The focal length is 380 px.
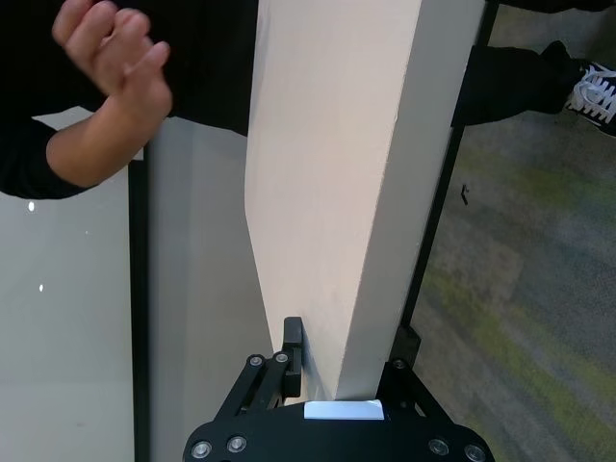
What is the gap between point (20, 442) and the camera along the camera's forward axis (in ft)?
4.094

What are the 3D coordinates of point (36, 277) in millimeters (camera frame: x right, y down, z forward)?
(-773, 123, 1081)

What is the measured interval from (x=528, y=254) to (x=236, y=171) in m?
0.827

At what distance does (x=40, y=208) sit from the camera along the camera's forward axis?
1.027 metres

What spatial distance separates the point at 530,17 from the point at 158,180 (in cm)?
105.4

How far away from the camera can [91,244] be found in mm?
1099

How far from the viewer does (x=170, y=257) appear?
1189 mm

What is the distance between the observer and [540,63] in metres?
0.716

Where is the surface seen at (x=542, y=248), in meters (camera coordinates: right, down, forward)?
(0.554, 0.032, 0.869)

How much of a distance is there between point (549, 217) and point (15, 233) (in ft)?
4.464

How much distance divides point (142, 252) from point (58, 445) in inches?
30.71

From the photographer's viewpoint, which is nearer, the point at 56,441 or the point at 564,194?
the point at 564,194

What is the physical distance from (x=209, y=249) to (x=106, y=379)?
1.873 ft

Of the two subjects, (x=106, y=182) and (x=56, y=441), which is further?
(x=56, y=441)

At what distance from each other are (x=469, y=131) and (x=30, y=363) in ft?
4.931

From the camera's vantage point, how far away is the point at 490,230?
101.7 centimetres

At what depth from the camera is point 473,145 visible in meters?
1.074

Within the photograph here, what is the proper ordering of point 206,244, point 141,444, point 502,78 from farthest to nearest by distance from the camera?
point 141,444, point 206,244, point 502,78

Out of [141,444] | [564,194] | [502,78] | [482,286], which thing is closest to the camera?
[502,78]

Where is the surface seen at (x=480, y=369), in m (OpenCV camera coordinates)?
(0.493, 0.373, 1.042)

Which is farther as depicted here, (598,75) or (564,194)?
(564,194)

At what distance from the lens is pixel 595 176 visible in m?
0.762

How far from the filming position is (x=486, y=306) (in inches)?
40.40
